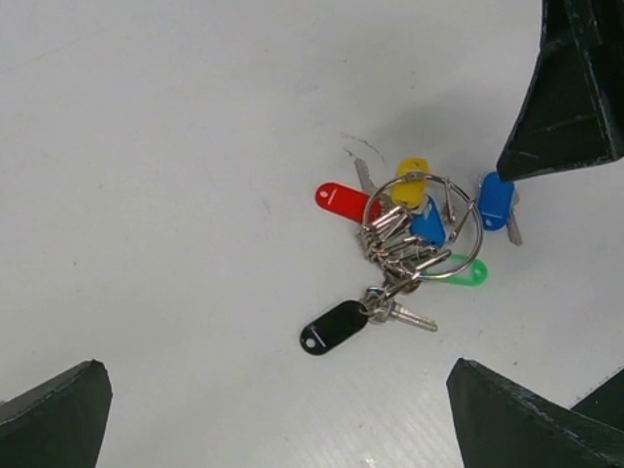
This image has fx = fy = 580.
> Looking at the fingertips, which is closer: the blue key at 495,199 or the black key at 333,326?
The black key
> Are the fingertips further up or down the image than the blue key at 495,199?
Down
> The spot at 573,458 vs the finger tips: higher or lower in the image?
Lower
